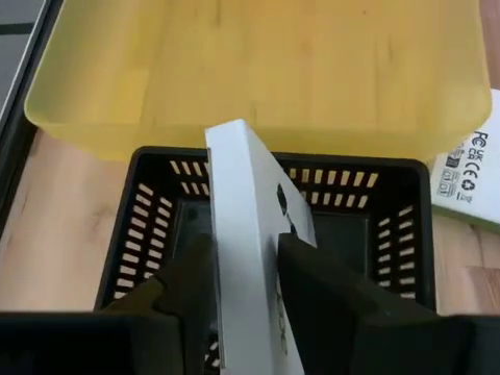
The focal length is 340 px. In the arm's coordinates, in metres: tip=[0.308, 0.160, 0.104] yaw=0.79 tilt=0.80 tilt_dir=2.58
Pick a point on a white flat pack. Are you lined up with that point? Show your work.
White flat pack: pixel (242, 199)
Where the gripper would land if lowered vertically: (249, 249)
Gap right in the image ≈ 0.001 m
Gap up in the image ≈ 0.011 m
Image right, in the arm's axes = (cos(yaw), sin(yaw)) = (cos(0.79), sin(0.79)) = (0.704, 0.710)
Image up, in the arm's axes = (-sin(yaw), cos(yaw)) = (-0.710, 0.704)
Move = gap right × image right + gap up × image up = 0.001 × (0.704, 0.710) + 0.011 × (-0.710, 0.704) = (-0.007, 0.008) m
Target = tip + move = (0.308, 0.160) + (-0.007, 0.008) = (0.301, 0.168) m
Distance to move = √((-0.007)² + 0.008²) = 0.011 m
Lined up (within 0.02 m)? 0.011 < 0.02, so yes
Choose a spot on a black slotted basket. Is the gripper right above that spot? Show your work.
Black slotted basket: pixel (143, 224)
Where the gripper would land if lowered vertically: (249, 249)
Gap right in the image ≈ -0.073 m
Gap up in the image ≈ 0.039 m
Image right, in the arm's axes = (cos(yaw), sin(yaw)) = (cos(0.79), sin(0.79)) = (0.704, 0.710)
Image up, in the arm's axes = (-sin(yaw), cos(yaw)) = (-0.710, 0.704)
Move = gap right × image right + gap up × image up = -0.073 × (0.704, 0.710) + 0.039 × (-0.710, 0.704) = (-0.079, -0.024) m
Target = tip + move = (0.308, 0.160) + (-0.079, -0.024) = (0.229, 0.136) m
Distance to move = √((-0.079)² + (-0.024)²) = 0.083 m
Lined up (within 0.02 m)? 0.083 ≥ 0.02, so no
